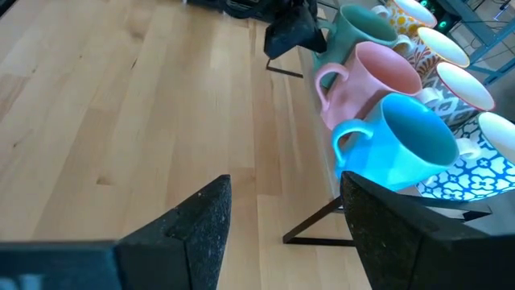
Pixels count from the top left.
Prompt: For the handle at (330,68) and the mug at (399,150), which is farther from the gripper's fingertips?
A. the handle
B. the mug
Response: A

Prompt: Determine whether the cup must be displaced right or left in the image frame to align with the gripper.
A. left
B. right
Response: A

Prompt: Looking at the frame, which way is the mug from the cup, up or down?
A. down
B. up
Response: A

